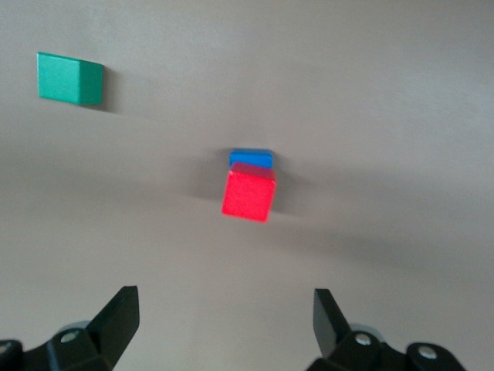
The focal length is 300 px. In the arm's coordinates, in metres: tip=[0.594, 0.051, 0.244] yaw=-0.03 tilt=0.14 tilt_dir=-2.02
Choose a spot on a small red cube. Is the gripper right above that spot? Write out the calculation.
Small red cube: at (251, 183)
Going straight down, the gripper lands at: (245, 210)
Error right in the picture ≈ 0.007 m
Error up in the picture ≈ 0.028 m
Picture right, in the arm's axes = (cos(yaw), sin(yaw)) = (cos(-0.03), sin(-0.03)) = (1.000, -0.030)
Picture up, in the arm's axes = (-sin(yaw), cos(yaw)) = (0.030, 1.000)
Move = error right * picture right + error up * picture up = 0.007 * (1.000, -0.030) + 0.028 * (0.030, 1.000) = (0.008, 0.028) m
New position = tip + move = (0.594, 0.051) + (0.008, 0.028) = (0.602, 0.079) m
Distance to move = sqrt(0.008^2 + 0.028^2) = 0.029 m
Lined up (within 0.02 m)? 0.029 >= 0.02, so no
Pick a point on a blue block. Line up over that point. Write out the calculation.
Blue block: at (259, 158)
Going straight down, the gripper lands at: (245, 210)
Error right in the picture ≈ 0.015 m
Error up in the picture ≈ 0.045 m
Picture right, in the arm's axes = (cos(yaw), sin(yaw)) = (cos(-0.03), sin(-0.03)) = (1.000, -0.030)
Picture up, in the arm's axes = (-sin(yaw), cos(yaw)) = (0.030, 1.000)
Move = error right * picture right + error up * picture up = 0.015 * (1.000, -0.030) + 0.045 * (0.030, 1.000) = (0.016, 0.045) m
New position = tip + move = (0.594, 0.051) + (0.016, 0.045) = (0.610, 0.096) m
Distance to move = sqrt(0.016^2 + 0.045^2) = 0.048 m
Lined up before the move (within 0.02 m)? 0.048 >= 0.02, so no
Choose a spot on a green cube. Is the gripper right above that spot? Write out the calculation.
Green cube: at (69, 80)
Going straight down, the gripper lands at: (245, 210)
Error right in the picture ≈ -0.196 m
Error up in the picture ≈ 0.134 m
Picture right, in the arm's axes = (cos(yaw), sin(yaw)) = (cos(-0.03), sin(-0.03)) = (1.000, -0.030)
Picture up, in the arm's axes = (-sin(yaw), cos(yaw)) = (0.030, 1.000)
Move = error right * picture right + error up * picture up = -0.196 * (1.000, -0.030) + 0.134 * (0.030, 1.000) = (-0.192, 0.140) m
New position = tip + move = (0.594, 0.051) + (-0.192, 0.140) = (0.402, 0.191) m
Distance to move = sqrt((-0.192)^2 + 0.140^2) = 0.238 m
Lined up (within 0.02 m)? 0.238 >= 0.02, so no
